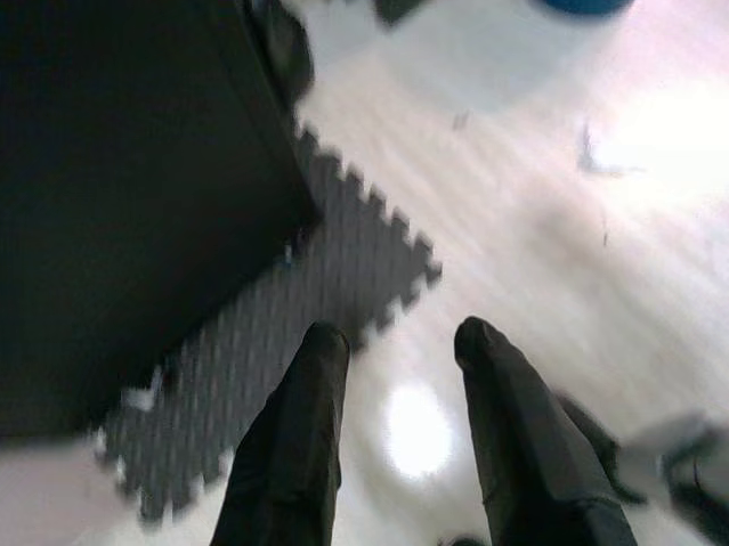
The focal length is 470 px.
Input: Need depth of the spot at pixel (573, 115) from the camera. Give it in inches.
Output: Close to 30.1 inches.
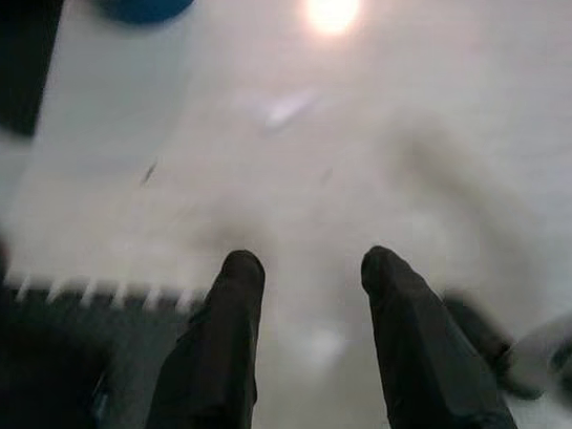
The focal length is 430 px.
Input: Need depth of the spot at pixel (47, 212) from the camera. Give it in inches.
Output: Close to 30.3 inches.
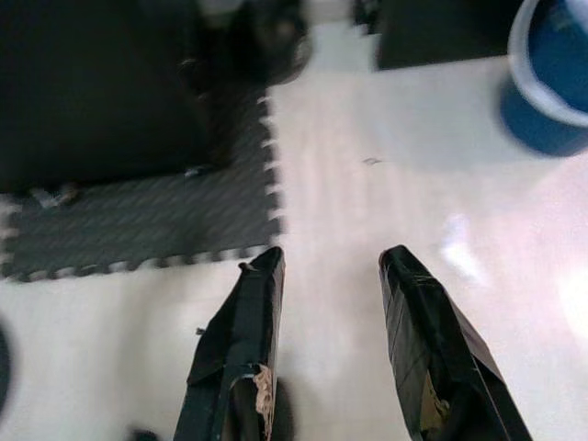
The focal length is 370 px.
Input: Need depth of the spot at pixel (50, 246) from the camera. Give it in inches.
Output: Close to 30.0 inches.
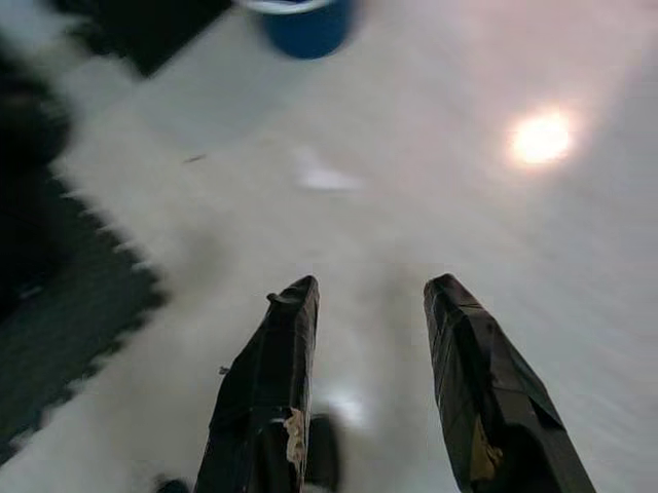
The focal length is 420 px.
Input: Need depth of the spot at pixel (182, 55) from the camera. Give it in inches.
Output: Close to 35.8 inches.
